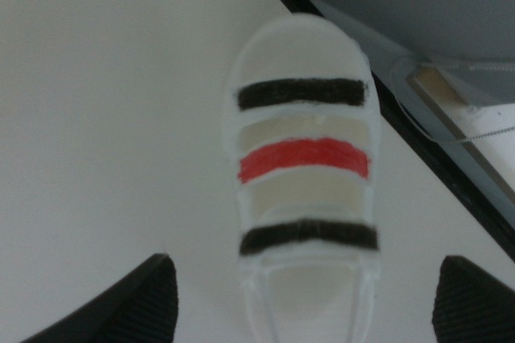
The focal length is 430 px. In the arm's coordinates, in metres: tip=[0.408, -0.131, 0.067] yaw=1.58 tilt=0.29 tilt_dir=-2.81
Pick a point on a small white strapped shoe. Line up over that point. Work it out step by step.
Small white strapped shoe: pixel (303, 163)
Going straight down, the gripper lands at: (314, 236)
Error right in the image ≈ -0.005 m
Error up in the image ≈ 0.029 m
Image right, in the arm's axes = (cos(yaw), sin(yaw)) = (cos(1.58), sin(1.58)) = (-0.009, 1.000)
Image up, in the arm's axes = (-sin(yaw), cos(yaw)) = (-1.000, -0.009)
Move = error right × image right + error up × image up = -0.005 × (-0.009, 1.000) + 0.029 × (-1.000, -0.009) = (-0.029, -0.005) m
New position = tip + move = (0.408, -0.131) + (-0.029, -0.005) = (0.379, -0.136) m
Length of the move = √((-0.029)² + (-0.005)²) = 0.029 m
Lined up to begin with (within 0.02 m)? 0.029 ≥ 0.02, so no
